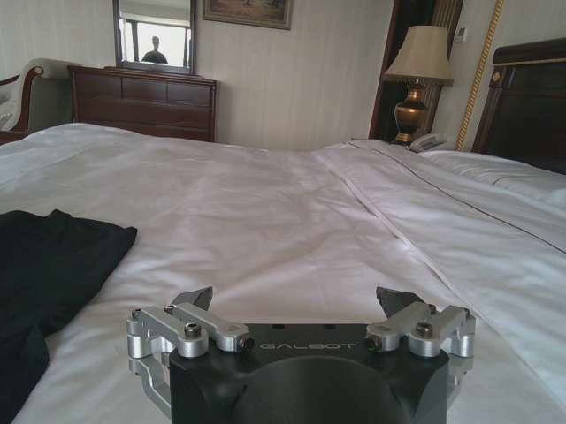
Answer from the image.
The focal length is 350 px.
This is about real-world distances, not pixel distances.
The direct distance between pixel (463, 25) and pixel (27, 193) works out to 8.2 feet.
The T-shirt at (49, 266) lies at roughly 1.6 feet from the camera.
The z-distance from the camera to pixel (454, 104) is 7.2 feet.
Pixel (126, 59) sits 10.3 feet from the camera.
